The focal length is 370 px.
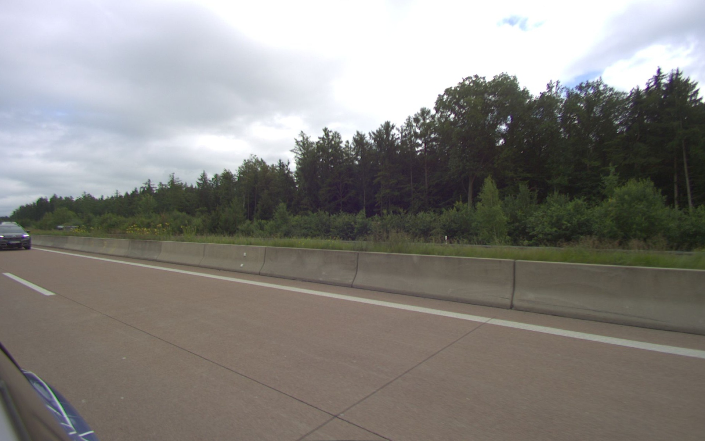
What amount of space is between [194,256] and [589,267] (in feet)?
39.8

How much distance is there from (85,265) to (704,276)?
1770 centimetres

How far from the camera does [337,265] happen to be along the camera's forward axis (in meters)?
8.94

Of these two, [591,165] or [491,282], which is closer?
[491,282]

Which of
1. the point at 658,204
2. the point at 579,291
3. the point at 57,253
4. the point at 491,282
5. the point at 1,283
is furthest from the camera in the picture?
the point at 658,204

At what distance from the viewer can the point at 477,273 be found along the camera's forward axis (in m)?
6.80

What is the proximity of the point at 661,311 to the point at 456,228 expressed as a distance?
134ft

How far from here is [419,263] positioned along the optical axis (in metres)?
7.58

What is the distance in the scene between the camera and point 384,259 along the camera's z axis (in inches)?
320

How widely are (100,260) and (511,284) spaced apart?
1725 centimetres

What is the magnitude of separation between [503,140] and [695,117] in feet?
80.1

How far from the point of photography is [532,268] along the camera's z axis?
6.17 m

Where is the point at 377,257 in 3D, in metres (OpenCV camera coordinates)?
(0.69, 0.83, 8.26)

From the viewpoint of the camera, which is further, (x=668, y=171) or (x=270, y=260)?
(x=668, y=171)

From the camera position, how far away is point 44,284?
9.61 meters

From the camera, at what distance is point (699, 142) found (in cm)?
4769

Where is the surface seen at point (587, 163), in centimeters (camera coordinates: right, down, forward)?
(3569, -807, 5438)

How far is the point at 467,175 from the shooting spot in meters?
63.7

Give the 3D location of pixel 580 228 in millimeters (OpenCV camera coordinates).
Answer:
(23300, 868, 36580)

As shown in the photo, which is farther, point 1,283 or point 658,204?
point 658,204

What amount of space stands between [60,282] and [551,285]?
1187 centimetres

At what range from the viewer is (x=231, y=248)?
11.9 m

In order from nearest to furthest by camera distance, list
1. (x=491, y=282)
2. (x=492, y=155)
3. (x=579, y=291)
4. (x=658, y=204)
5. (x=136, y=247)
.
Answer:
(x=579, y=291)
(x=491, y=282)
(x=136, y=247)
(x=658, y=204)
(x=492, y=155)
